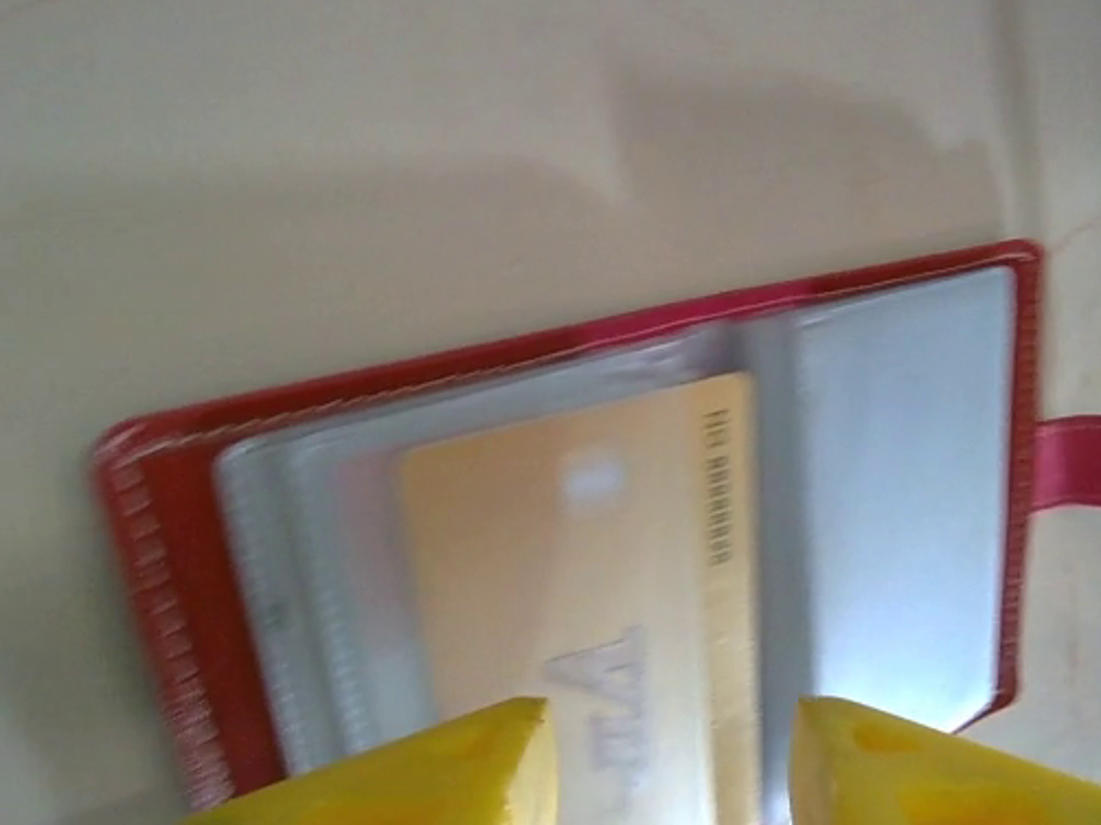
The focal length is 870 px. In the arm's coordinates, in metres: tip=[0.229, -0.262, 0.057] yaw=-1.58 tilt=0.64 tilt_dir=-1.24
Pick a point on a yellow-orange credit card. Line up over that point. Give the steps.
Yellow-orange credit card: at (591, 575)
Spot straight below the gripper: (537, 625)
Offset right in the image ~ 0.009 m
Offset up in the image ~ 0.005 m
Image right, in the arm's axes = (cos(yaw), sin(yaw)) = (cos(-1.58), sin(-1.58)) = (-0.009, -1.000)
Image up, in the arm's axes = (-sin(yaw), cos(yaw)) = (1.000, -0.009)
Move = offset right * image right + offset up * image up = 0.009 * (-0.009, -1.000) + 0.005 * (1.000, -0.009) = (0.005, -0.009) m
Goal = tip + move = (0.229, -0.262) + (0.005, -0.009) = (0.234, -0.271) m
Distance to move = sqrt(0.005**2 + (-0.009)**2) = 0.010 m
Lined up already (within 0.02 m)? 0.010 < 0.02, so yes
